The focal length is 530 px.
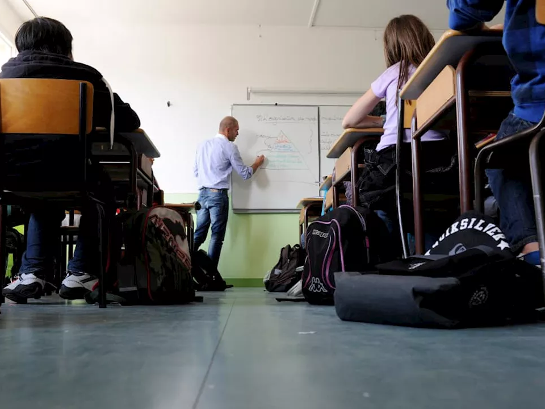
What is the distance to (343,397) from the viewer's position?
47 cm

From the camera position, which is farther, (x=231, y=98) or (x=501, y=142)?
(x=231, y=98)

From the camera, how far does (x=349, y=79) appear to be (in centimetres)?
581

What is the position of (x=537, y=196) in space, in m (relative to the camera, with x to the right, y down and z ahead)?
(0.53, -0.02, 1.06)

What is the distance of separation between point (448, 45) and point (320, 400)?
1209 mm

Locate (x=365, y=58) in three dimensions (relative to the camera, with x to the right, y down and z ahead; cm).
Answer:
(103, -162, 587)

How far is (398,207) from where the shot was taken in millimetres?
1958

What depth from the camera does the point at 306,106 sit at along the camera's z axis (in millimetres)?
5708

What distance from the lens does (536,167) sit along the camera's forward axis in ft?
3.48

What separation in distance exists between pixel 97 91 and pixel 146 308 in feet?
2.94

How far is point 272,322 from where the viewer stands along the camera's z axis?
1227mm

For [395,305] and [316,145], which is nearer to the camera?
[395,305]

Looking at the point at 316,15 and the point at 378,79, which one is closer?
the point at 378,79

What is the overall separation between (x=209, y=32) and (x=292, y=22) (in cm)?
91

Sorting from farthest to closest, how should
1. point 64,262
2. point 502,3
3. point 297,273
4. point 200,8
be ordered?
1. point 200,8
2. point 64,262
3. point 297,273
4. point 502,3

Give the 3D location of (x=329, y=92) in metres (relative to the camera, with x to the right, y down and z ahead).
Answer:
(0.62, -1.22, 5.74)

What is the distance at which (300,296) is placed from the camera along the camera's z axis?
2.36 meters

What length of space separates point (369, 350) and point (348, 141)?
190 cm

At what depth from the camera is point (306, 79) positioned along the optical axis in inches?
227

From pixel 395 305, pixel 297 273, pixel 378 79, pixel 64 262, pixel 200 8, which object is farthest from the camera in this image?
pixel 200 8

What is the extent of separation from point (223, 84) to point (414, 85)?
416cm

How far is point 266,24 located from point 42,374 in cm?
565

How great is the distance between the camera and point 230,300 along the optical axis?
2283mm
